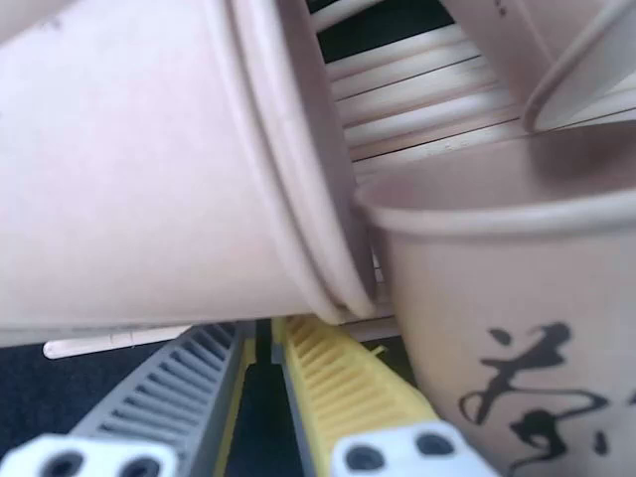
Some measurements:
Input: Could you estimate how far pixel (70, 462) is from the camera? Tell me briefly.
Output: In this image, the depth of pixel (70, 462) is roughly 94 millimetres.
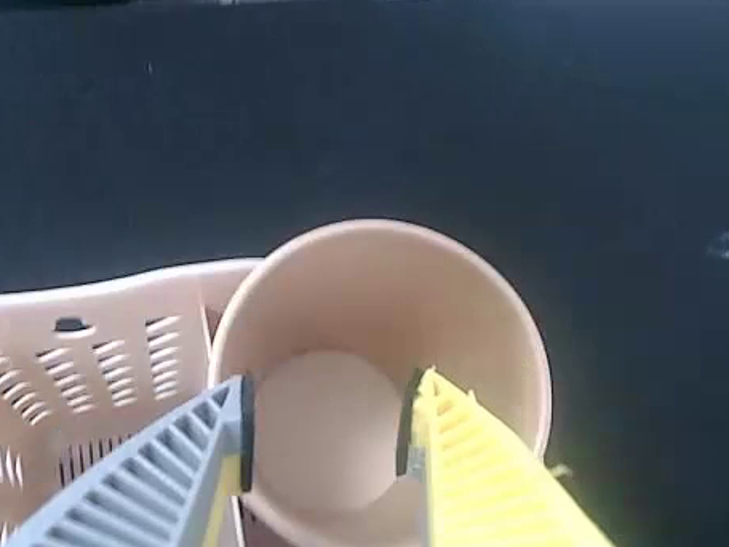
Input: Could you estimate how far pixel (146, 210) is from the camera? Tell me briefly.
Output: In this image, the depth of pixel (146, 210) is roughly 418 millimetres.
